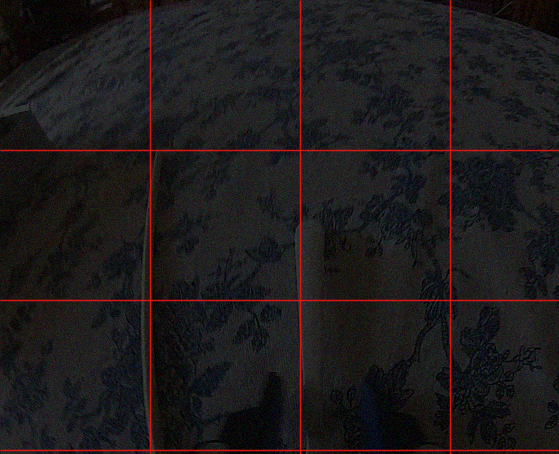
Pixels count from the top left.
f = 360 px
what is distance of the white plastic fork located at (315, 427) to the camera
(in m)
Estimated at 0.113m.
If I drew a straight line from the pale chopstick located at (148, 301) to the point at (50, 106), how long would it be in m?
Roughly 0.409m.
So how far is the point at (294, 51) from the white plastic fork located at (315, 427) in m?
Just about 0.333m.
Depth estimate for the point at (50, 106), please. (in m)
Roughly 0.398m from the viewpoint.
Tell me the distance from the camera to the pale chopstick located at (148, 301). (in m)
About 0.159m from the camera.
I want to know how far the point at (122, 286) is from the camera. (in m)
About 0.171m.
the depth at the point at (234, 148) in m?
Looks like 0.229m.
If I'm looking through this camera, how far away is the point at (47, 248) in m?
Estimated at 0.205m.
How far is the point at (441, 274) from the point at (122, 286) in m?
Around 0.156m, point to point.
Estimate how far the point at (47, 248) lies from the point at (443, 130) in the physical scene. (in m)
I get 0.275m.
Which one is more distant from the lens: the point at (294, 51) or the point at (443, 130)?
I think the point at (294, 51).
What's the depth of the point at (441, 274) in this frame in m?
Maybe 0.146m.
